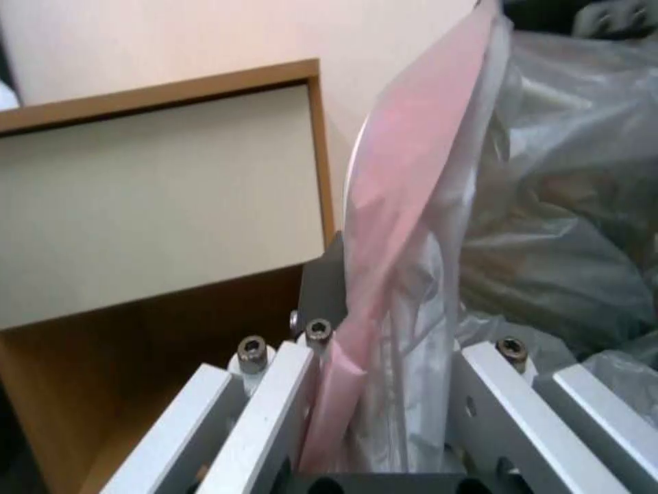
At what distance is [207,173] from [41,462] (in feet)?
1.125

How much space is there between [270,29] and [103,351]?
50.0cm

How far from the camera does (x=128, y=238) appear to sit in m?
0.349

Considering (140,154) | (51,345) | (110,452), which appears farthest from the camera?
(110,452)

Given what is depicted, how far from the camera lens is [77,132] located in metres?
0.314

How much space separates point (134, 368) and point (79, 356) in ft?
0.489

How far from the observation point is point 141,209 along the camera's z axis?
343 mm

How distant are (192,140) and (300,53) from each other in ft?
1.188

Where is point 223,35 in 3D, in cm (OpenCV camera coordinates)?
(-19.0, -28.8, 60.2)

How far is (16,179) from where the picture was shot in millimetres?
318

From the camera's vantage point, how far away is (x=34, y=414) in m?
0.398

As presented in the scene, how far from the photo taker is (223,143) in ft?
1.114

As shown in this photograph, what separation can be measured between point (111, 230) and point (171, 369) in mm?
351

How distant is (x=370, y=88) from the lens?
662 mm

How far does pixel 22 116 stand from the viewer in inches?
11.53

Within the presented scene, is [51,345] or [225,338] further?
[225,338]

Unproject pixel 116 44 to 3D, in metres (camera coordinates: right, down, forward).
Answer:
(-0.371, -0.267, 0.581)

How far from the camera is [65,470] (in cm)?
43.4

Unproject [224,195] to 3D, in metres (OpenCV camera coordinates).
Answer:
(-0.110, -0.041, 0.354)

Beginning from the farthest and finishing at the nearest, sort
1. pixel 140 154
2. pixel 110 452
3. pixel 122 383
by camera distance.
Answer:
pixel 122 383, pixel 110 452, pixel 140 154

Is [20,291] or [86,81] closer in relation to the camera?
[20,291]

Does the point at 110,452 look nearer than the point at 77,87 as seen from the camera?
Yes

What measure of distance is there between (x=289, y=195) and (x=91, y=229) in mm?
204
